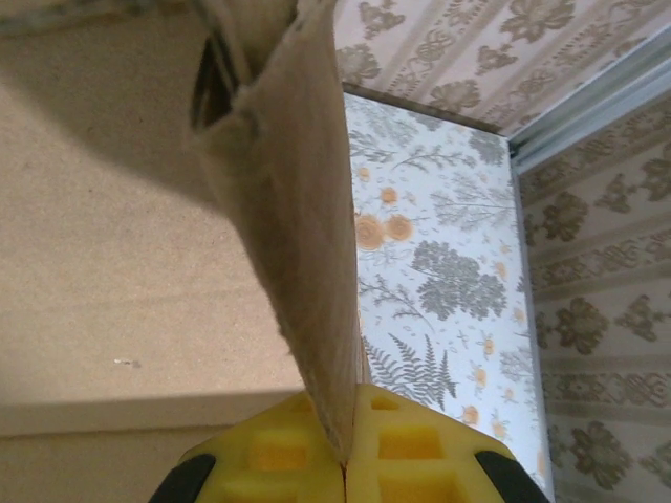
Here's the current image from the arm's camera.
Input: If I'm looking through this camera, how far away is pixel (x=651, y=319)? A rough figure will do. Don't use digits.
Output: Forty-one centimetres
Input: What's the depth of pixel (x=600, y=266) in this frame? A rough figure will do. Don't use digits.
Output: Forty-seven centimetres
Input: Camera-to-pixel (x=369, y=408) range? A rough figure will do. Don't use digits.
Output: Eight centimetres
